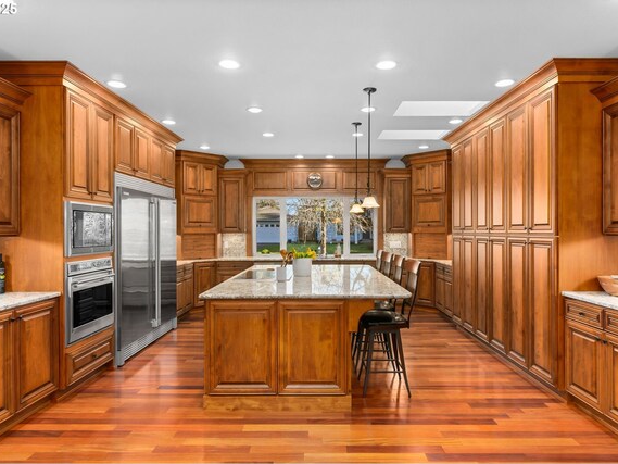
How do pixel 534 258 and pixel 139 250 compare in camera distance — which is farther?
pixel 139 250

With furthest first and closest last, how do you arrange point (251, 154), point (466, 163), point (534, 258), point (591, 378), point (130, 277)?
point (251, 154) > point (466, 163) > point (130, 277) > point (534, 258) > point (591, 378)

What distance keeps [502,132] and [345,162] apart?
3.74 m

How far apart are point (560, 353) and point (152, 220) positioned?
4178 mm

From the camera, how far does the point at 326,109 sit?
4.74 m

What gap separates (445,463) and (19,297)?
120 inches

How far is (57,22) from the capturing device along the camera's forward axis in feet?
9.10

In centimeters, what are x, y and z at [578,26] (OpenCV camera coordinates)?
(171, -130, 281)

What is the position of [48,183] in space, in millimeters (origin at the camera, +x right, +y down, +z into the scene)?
(-2016, -378, 3485)

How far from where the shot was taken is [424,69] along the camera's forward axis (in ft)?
11.6

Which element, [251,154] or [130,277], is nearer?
[130,277]

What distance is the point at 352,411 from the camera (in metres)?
3.22

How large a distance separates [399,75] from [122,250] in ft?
9.84

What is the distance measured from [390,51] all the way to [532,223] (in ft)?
6.14

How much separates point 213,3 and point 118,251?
2.59m

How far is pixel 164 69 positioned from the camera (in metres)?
3.57

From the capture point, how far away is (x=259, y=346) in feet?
10.6

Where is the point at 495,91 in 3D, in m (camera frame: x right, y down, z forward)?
(1.74, -1.30, 4.14)

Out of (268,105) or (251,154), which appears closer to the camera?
(268,105)

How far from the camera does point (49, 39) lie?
3.03 metres

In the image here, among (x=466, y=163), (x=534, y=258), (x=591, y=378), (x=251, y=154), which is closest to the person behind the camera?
(x=591, y=378)

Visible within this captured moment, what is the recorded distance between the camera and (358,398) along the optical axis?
3.47 m

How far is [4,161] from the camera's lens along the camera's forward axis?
335 cm
